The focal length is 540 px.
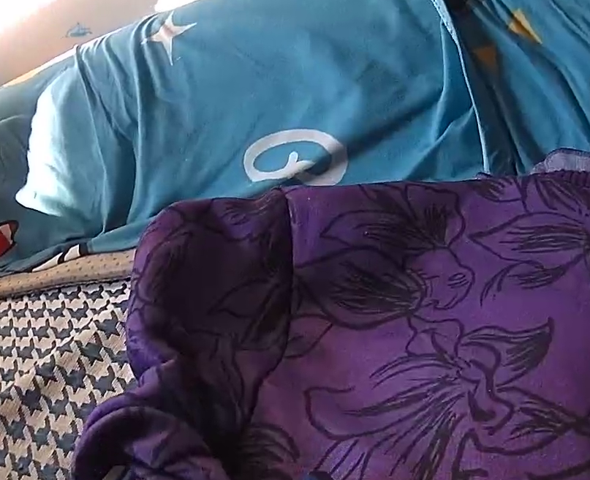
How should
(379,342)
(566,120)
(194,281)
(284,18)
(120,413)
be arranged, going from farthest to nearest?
(284,18)
(566,120)
(194,281)
(379,342)
(120,413)

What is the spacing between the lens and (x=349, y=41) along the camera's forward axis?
32.8 cm

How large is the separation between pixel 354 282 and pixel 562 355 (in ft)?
0.347

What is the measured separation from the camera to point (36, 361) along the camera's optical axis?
34.1cm

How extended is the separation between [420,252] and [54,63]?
360 millimetres

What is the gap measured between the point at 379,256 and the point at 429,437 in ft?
0.353

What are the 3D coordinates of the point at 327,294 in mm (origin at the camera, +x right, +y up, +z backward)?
(15, -24, -246)

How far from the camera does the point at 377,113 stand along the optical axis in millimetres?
334

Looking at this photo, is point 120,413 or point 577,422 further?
point 120,413

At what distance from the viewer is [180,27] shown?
0.375m

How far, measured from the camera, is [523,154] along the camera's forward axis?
308 mm

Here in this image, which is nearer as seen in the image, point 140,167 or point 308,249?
point 308,249

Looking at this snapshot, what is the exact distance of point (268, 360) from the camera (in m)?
0.222

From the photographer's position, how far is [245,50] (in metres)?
0.357

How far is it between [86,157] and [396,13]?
26.8 cm

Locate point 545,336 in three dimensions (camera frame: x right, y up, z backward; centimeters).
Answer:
(8.7, -2.9, -17.3)

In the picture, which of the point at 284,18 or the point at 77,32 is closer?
the point at 284,18

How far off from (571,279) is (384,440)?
99 mm

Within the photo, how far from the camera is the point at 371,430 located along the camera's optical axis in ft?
0.561

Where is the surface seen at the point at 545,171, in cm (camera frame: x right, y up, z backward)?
(13.2, 4.1, -26.6)

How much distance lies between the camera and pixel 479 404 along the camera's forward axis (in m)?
0.162

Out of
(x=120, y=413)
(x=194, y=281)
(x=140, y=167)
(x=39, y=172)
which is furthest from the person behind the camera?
(x=39, y=172)

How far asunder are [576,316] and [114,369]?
10.05 inches
